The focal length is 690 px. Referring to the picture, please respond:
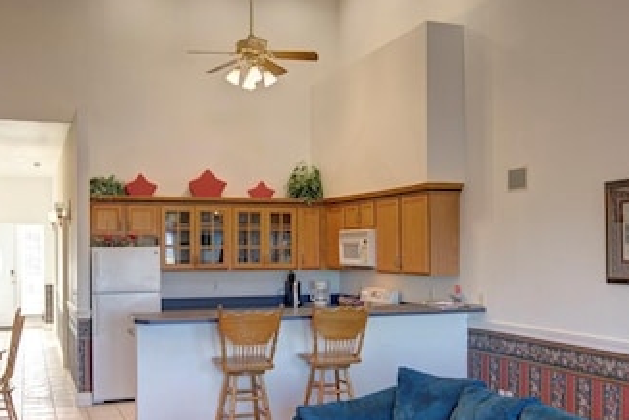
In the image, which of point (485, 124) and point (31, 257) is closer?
point (485, 124)

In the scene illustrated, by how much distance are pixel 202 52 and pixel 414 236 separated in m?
3.49

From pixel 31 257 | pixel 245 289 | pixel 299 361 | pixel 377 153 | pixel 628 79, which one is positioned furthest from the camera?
pixel 31 257

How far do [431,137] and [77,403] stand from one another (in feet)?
14.5

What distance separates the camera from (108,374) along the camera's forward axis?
700 cm

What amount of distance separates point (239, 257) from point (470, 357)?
312cm

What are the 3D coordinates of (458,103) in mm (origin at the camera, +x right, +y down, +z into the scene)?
(1244, -912, 6131)

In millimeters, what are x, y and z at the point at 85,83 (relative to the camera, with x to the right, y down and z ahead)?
(-2529, -1378, 7659)

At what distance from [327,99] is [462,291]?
301 cm

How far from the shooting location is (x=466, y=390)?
3573 mm

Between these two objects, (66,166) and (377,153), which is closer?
(377,153)

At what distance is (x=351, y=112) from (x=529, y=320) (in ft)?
10.2

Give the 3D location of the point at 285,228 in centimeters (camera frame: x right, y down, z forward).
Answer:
(-35, 23, 820)

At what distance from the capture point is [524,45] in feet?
18.1

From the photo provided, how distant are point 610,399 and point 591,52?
236 centimetres

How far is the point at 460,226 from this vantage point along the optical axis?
6.13 m

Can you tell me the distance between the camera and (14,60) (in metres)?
7.41

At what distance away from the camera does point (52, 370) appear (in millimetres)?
8905

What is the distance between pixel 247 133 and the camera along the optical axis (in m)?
8.27

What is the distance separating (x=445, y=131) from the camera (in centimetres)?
605

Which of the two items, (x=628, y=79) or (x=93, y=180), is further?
(x=93, y=180)

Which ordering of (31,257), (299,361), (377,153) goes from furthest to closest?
(31,257) > (377,153) > (299,361)

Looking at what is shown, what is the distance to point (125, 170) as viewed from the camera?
25.3ft
